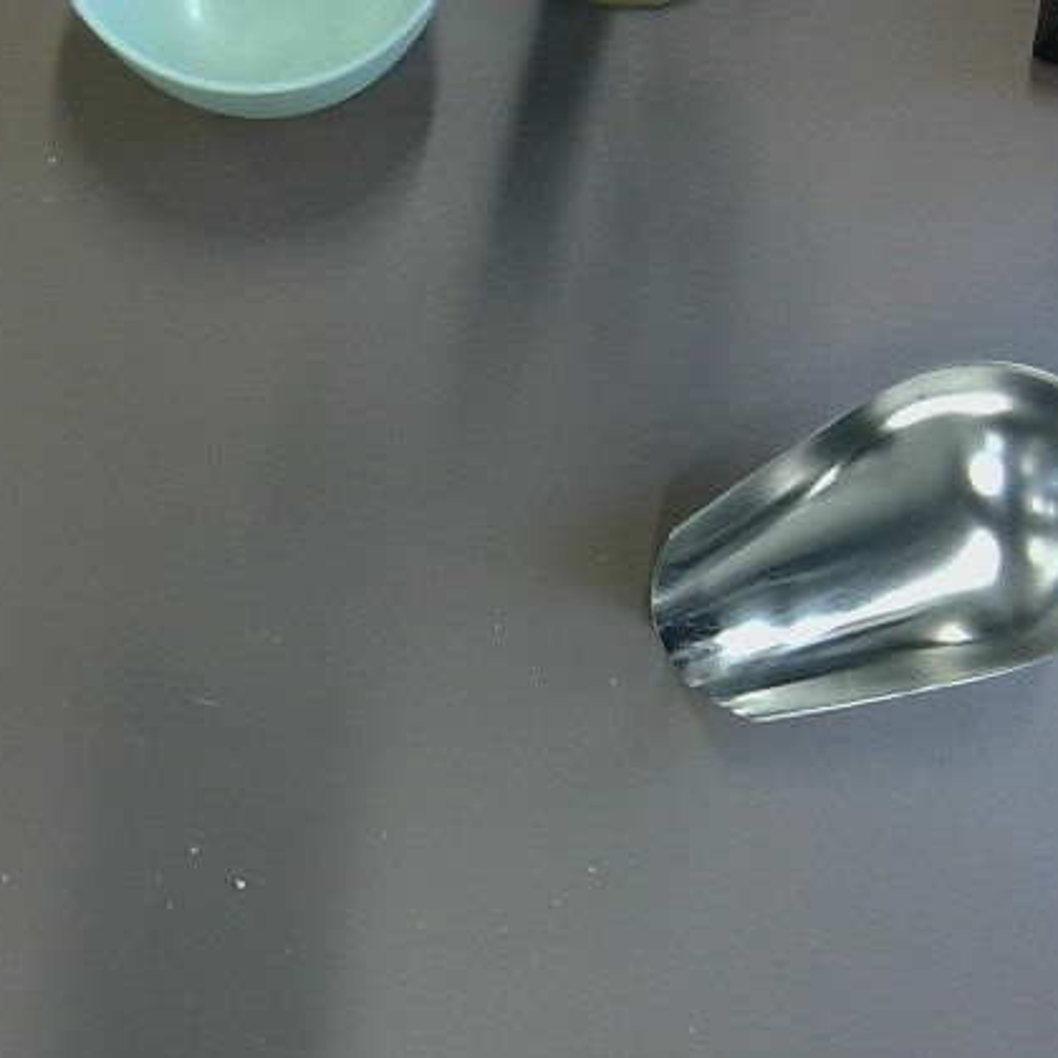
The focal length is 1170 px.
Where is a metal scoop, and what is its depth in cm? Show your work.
Position in the image: (943, 536)
Edges: (908, 383), (971, 677)
Apparent size = √((971 - 908)² + (677 - 383)²) = 301 px
Actual size ≈ 9.8 cm
Distance from the camera = focal length · actual size / apparent size = 1170 · 9.8 / 301 = 38.1 cm
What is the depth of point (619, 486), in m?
0.406
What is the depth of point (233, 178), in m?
0.417
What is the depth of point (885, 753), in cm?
39.7
